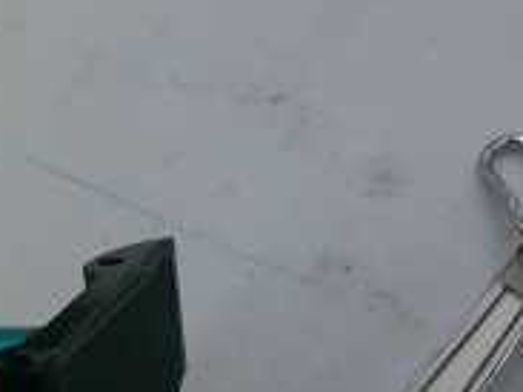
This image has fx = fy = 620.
**Question:** What depth would a depth sensor at the camera report for the clasp located at (518, 170)?
**Answer:** I'd estimate 19.7cm.

**Question:** Depth-wise, which is further back, the spot at (476, 98) or the spot at (224, 55)?
**Answer:** The spot at (224, 55) is deeper.

**Question:** The spot at (118, 107) or the spot at (490, 101): which one is farther away from the camera?
**Answer:** I think the spot at (118, 107).

